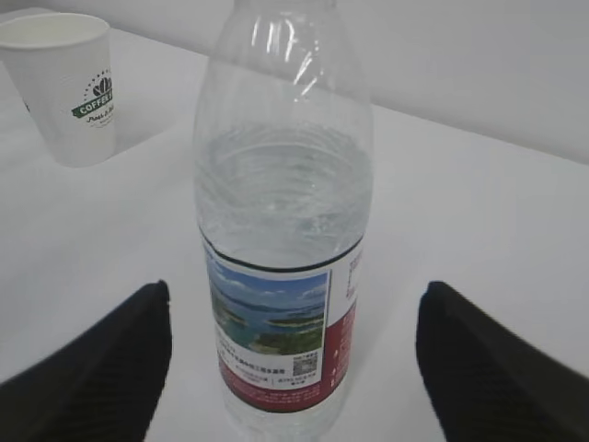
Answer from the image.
Tell me by how much point (x=343, y=91) is farther from the camera than the cup at pixel (x=64, y=87). -> Around 0.170 m.
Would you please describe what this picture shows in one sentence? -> A clear plastic bottle with a scenic label stands on a white surface between two dark gripper fingers, with a paper coffee cup behind it at the upper left.
What's the camera's distance to the bottle at pixel (x=281, y=231)? -> Around 0.141 m.
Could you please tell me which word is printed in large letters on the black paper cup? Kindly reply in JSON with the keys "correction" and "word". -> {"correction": "The paper cup is white, not black.", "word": "COFFEE"}
How far is point (x=407, y=98) from where the picture was taken? -> Around 0.511 m.
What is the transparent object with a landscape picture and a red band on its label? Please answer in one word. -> Bottle
